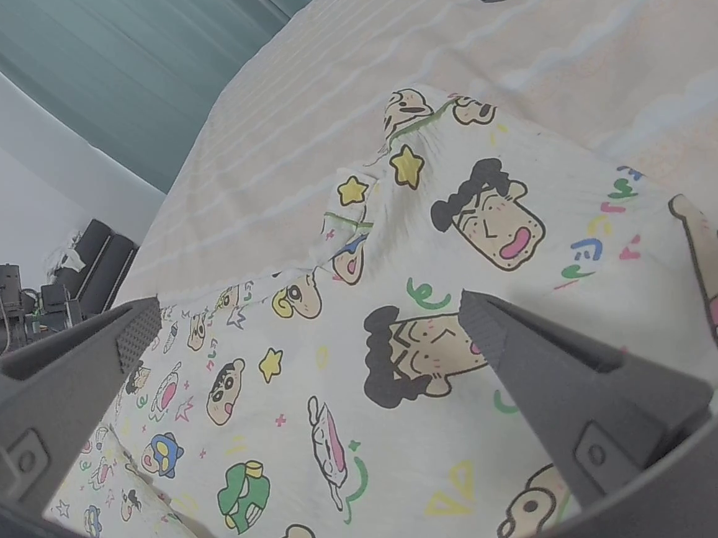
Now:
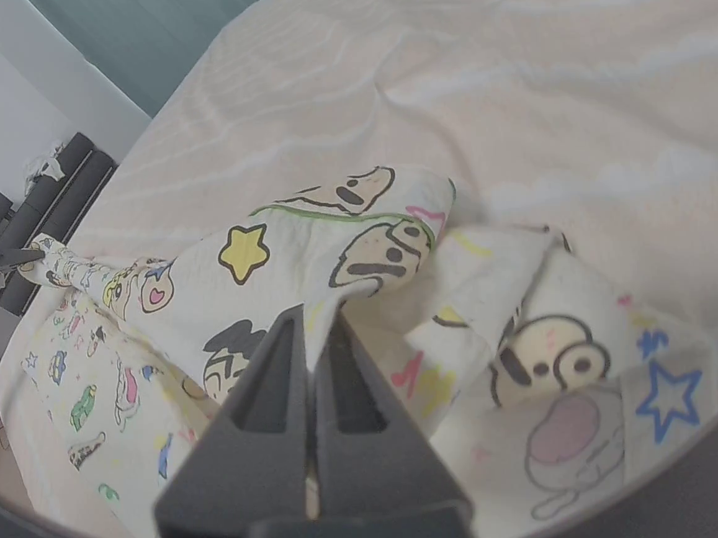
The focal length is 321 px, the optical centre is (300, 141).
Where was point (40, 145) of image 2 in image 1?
[56, 237]
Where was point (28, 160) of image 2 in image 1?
[47, 253]
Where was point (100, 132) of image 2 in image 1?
[115, 216]
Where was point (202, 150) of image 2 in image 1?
[219, 243]
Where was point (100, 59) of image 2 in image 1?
[105, 142]
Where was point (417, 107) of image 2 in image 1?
[511, 167]
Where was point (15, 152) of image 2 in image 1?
[33, 244]
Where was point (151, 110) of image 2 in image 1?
[164, 186]
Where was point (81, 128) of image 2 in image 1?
[96, 214]
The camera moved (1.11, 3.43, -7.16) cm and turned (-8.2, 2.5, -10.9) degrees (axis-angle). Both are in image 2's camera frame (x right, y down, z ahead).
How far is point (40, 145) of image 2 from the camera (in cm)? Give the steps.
Match in image 1: (56, 237)
Lens distortion: too large to triangulate
Depth by eye ≈ 178.1 cm
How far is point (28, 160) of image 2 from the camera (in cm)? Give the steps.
Match in image 1: (47, 253)
Lens distortion: too large to triangulate
Depth by eye ≈ 172.0 cm
